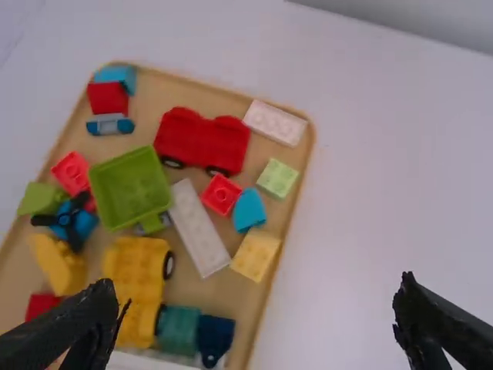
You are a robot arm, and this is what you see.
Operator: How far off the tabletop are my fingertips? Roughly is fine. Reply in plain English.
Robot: The tool tip's height over the tabletop is 21 centimetres.
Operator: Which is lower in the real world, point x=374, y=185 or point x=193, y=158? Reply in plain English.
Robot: Of point x=374, y=185 and point x=193, y=158, point x=374, y=185 is lower.
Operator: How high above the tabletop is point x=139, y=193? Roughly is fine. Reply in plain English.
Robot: Point x=139, y=193 is 3 centimetres above the tabletop.
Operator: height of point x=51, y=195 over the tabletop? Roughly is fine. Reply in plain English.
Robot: Point x=51, y=195 is 3 centimetres above the tabletop.
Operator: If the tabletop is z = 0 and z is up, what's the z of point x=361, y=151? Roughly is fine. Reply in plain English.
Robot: Relative to the tabletop, the height of point x=361, y=151 is 0 centimetres.
